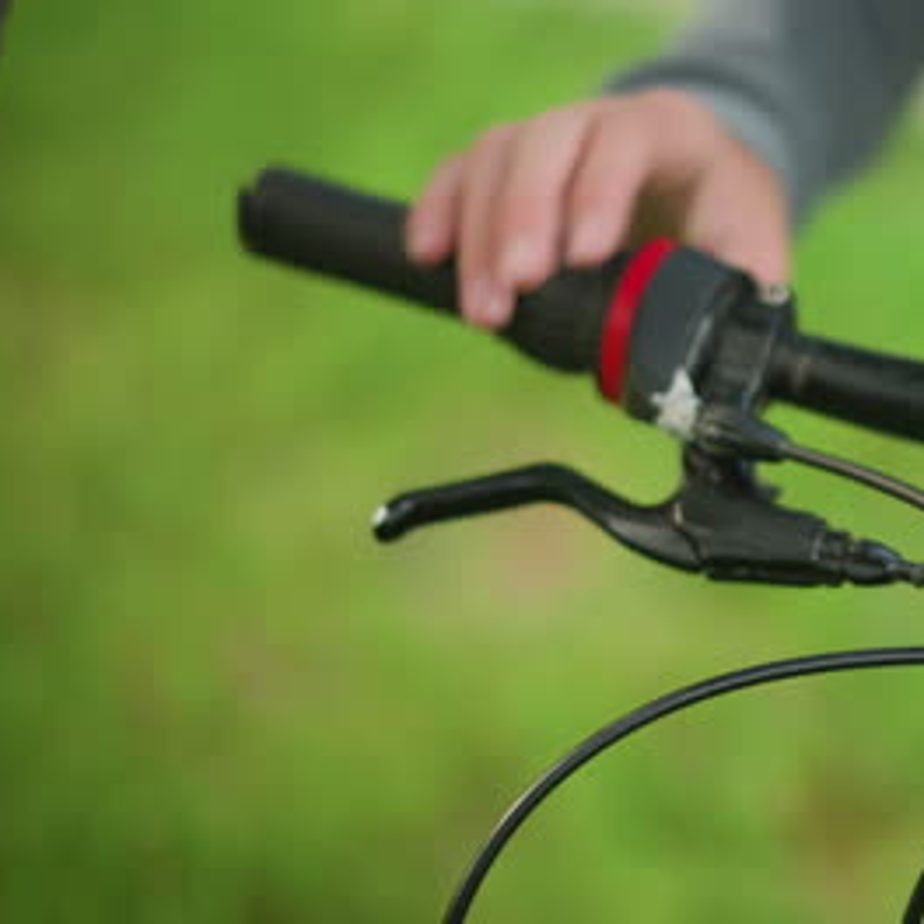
Euclidean the red anodized collar at (624, 316)–the black handlebar grip at (386, 267)	3.5 inches.
camera-to-black handlebar grip at (386, 267) distance	26.5 inches.
measured distance the spot at (743, 344) to the spot at (775, 561)	2.6 inches.
camera-to-red anodized collar at (624, 316) distance	24.7 inches.
camera-to-spot at (754, 218) distance	30.7 inches.
depth at the spot at (673, 348)	24.2 inches.
the spot at (775, 561) distance from lens	23.2 inches.
